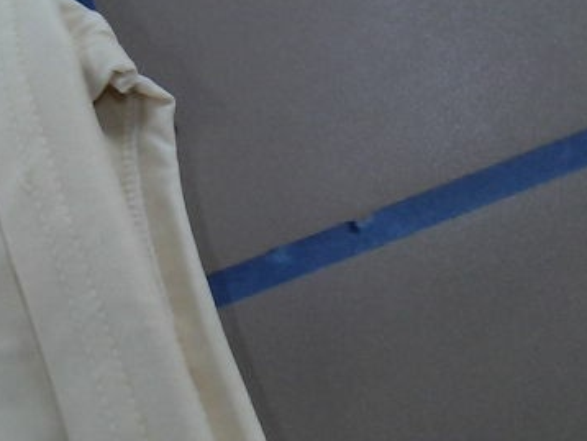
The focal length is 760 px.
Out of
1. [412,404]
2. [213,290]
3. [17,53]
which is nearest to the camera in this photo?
[412,404]

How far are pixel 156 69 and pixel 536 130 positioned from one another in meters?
0.113

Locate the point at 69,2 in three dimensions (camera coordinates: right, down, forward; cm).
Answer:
(-6.8, -6.6, 23.6)

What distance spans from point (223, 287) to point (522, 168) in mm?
84

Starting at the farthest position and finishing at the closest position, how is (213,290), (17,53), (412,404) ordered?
1. (17,53)
2. (213,290)
3. (412,404)

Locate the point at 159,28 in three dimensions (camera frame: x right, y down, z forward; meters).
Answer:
(-0.042, -0.060, 0.242)

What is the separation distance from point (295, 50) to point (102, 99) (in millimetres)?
58

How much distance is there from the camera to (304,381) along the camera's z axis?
184 mm

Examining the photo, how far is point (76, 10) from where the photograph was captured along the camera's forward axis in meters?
0.232

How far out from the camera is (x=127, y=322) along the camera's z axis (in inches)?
7.20

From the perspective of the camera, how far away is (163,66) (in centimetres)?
23.5

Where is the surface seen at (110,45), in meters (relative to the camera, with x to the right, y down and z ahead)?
(-0.052, -0.050, 0.221)

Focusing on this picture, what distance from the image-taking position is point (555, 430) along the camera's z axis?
170 mm

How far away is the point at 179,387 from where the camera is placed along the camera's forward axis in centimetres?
17.5

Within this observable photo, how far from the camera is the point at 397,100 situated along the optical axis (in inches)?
8.51

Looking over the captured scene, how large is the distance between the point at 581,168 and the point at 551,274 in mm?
32

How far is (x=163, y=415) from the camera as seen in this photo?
0.567 ft

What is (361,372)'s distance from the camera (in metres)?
0.183

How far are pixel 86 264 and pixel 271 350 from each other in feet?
0.169

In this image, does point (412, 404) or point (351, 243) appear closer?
point (412, 404)

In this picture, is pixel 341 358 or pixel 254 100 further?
pixel 254 100

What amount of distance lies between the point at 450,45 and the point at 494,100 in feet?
0.074

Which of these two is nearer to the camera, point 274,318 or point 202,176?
point 274,318
